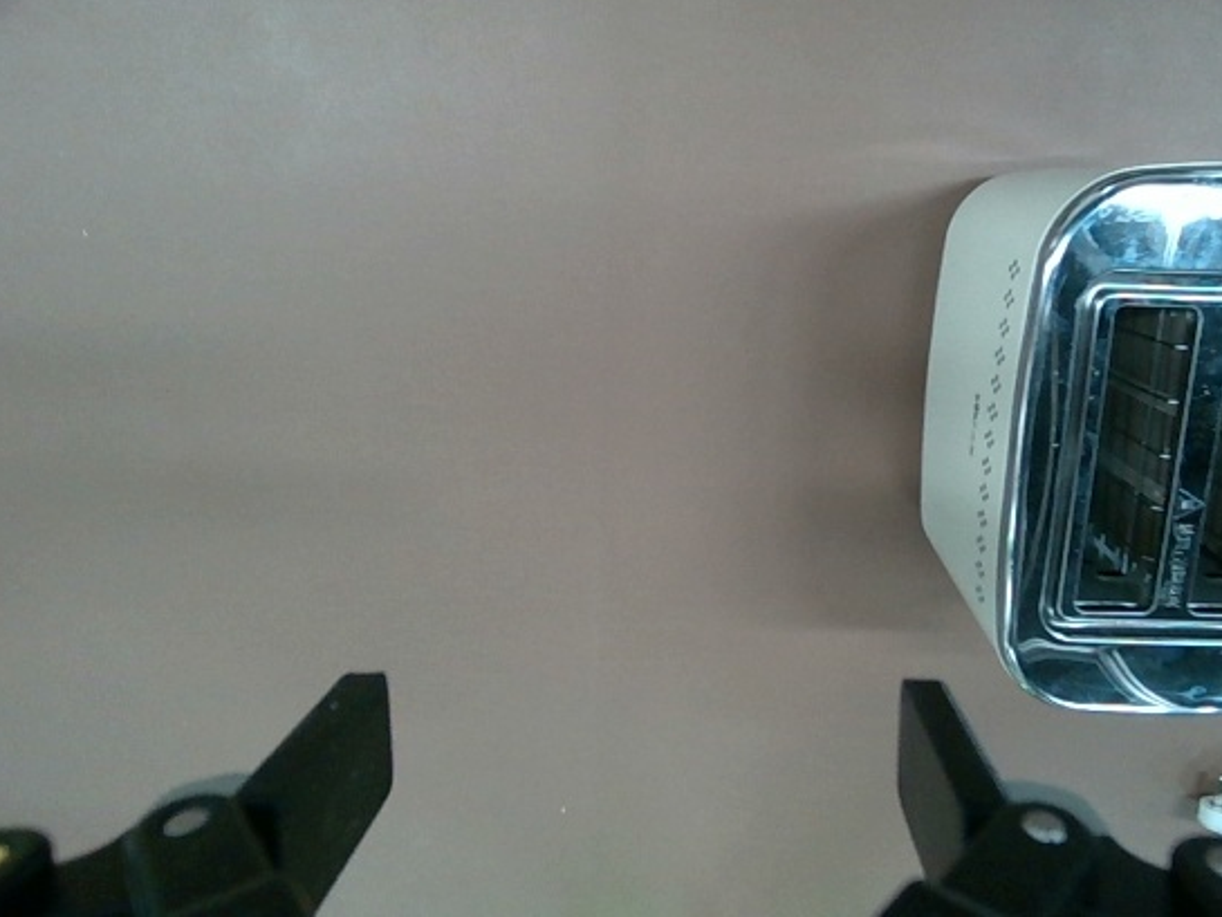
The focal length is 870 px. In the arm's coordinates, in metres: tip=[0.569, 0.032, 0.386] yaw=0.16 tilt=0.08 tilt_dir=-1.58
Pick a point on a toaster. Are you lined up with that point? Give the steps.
Toaster: at (1160, 346)
Spot straight below the gripper: (695, 355)
Offset right in the image ≈ 0.204 m
Offset up in the image ≈ 0.032 m
Image right, in the arm's axes = (cos(yaw), sin(yaw)) = (cos(0.16), sin(0.16)) = (0.987, 0.159)
Image up, in the arm's axes = (-sin(yaw), cos(yaw)) = (-0.159, 0.987)
Move = offset right × image right + offset up × image up = 0.204 × (0.987, 0.159) + 0.032 × (-0.159, 0.987) = (0.196, 0.064) m
Target = tip + move = (0.569, 0.032) + (0.196, 0.064) = (0.765, 0.096) m
Distance to move = √(0.196² + 0.064²) = 0.206 m
Lined up (within 0.02 m)? 0.206 ≥ 0.02, so no
